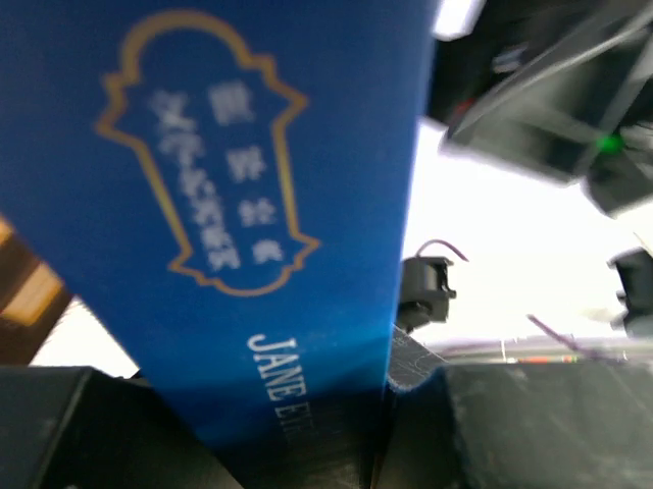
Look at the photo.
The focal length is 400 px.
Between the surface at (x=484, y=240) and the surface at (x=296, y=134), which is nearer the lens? The surface at (x=296, y=134).
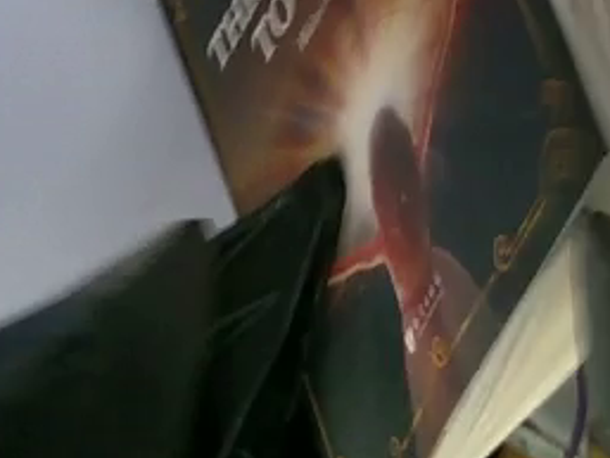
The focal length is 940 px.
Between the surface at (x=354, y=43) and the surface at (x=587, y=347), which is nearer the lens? The surface at (x=587, y=347).
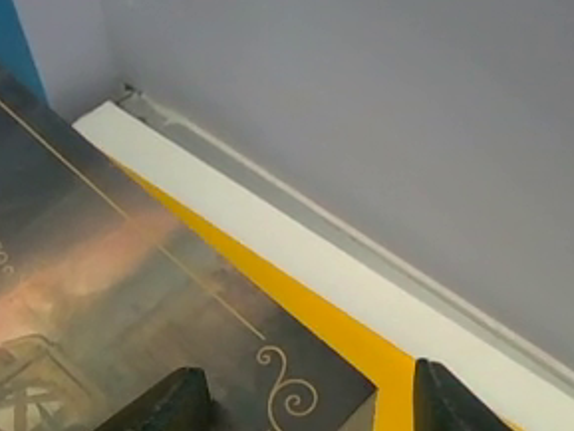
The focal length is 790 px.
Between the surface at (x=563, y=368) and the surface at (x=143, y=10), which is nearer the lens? The surface at (x=563, y=368).
